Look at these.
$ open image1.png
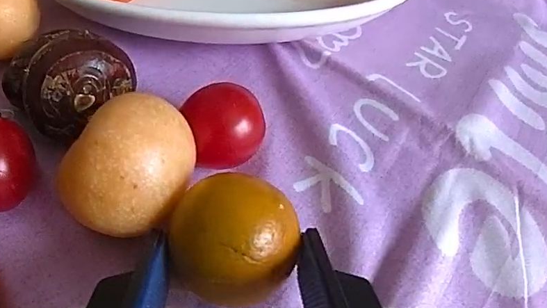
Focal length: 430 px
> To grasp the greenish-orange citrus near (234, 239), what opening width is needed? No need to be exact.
4 cm.
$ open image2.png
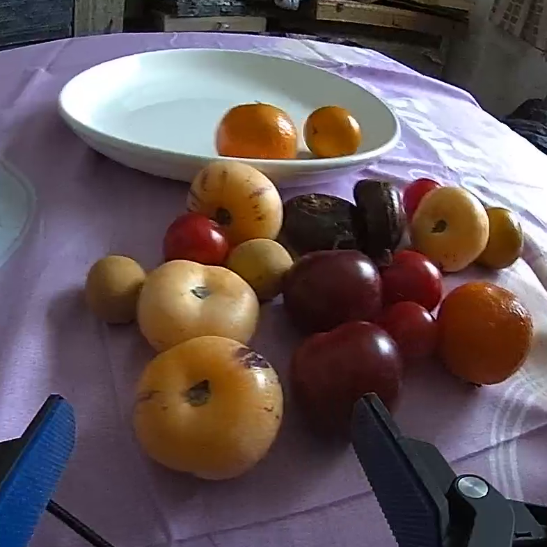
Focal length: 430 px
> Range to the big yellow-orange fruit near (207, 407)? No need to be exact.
12 cm.
